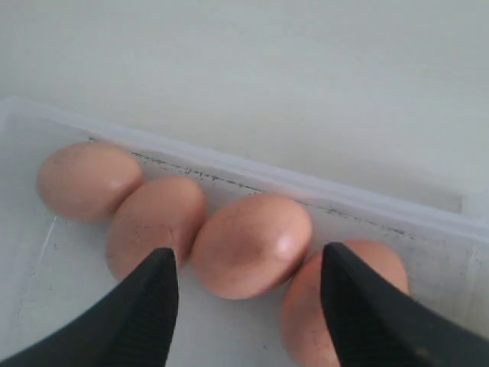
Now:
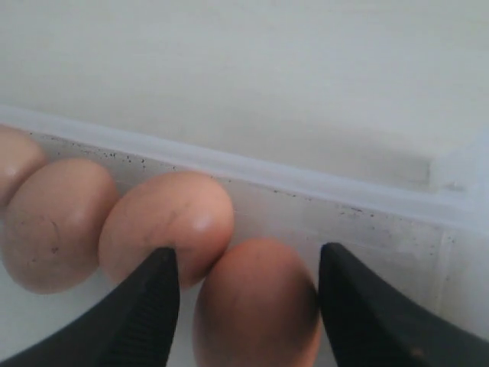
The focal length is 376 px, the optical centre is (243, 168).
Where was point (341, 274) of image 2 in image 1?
on the gripper
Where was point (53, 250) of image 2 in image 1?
hidden
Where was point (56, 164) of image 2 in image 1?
[157, 180]
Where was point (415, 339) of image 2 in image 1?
on the gripper
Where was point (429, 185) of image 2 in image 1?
[460, 216]
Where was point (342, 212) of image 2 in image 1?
[386, 234]
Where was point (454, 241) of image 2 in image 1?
[480, 263]
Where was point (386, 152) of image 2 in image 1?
[424, 187]
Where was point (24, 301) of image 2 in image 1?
hidden
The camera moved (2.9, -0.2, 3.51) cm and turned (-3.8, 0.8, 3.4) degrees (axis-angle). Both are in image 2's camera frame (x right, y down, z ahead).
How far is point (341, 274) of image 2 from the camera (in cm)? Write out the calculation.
Same point in image 1: it moves with the camera, so can't triangulate
Depth by eye ≈ 9.7 cm
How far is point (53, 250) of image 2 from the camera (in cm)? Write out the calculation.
Same point in image 1: hidden, so can't triangulate
Depth by eye ≈ 13.7 cm
